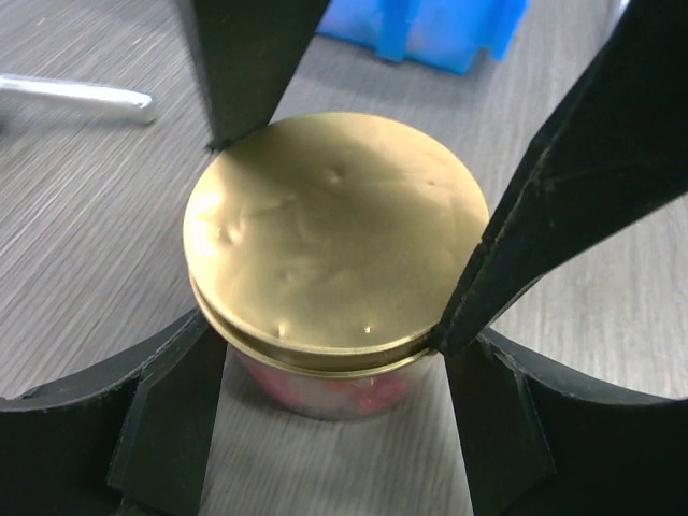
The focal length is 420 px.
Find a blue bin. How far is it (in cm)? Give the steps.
Location: (435, 32)
Endpoints: (331, 37), (511, 37)
Size in pixels = 511 - 331 = 180 px
Actual size: about 11.3 cm
Distance from the camera = focal length * actual size / size in pixels = 420 * 11.3 / 180 = 26.4 cm
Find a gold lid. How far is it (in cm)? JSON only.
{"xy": [333, 228], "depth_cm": 10.7}
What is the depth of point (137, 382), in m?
0.080
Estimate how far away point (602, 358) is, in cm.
17.0
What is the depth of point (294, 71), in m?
0.128
